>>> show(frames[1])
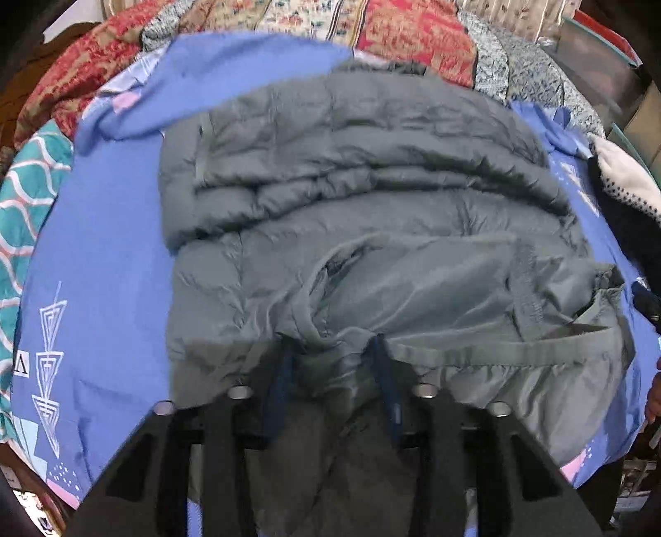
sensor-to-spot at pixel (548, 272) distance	17 cm
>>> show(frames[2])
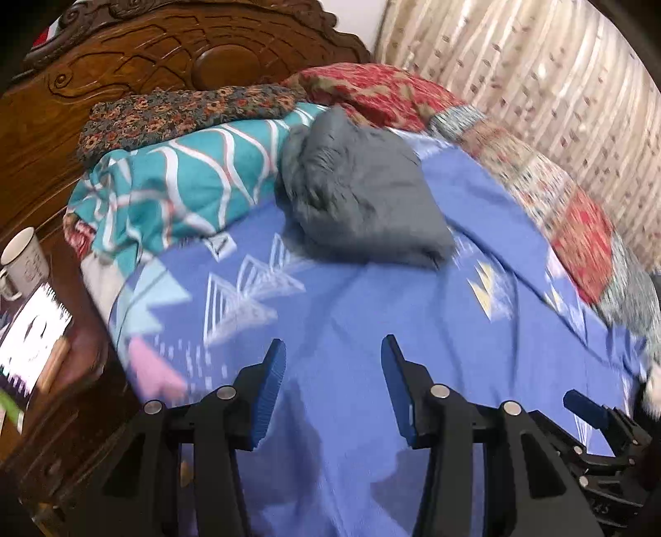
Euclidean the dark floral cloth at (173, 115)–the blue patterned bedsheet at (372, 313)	47 cm
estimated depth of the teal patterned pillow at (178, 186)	26 cm
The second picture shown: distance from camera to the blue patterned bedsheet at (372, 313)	29 cm
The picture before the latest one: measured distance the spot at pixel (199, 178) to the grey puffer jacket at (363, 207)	13 cm
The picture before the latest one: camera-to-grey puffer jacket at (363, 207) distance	18 cm
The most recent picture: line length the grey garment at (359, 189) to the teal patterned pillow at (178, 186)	24 cm
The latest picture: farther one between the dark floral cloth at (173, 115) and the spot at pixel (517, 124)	The spot at pixel (517, 124)
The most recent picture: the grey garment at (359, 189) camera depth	34 cm
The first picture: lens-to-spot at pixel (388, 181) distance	18 cm
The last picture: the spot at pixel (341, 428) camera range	20 cm
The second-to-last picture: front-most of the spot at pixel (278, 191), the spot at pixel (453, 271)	The spot at pixel (453, 271)
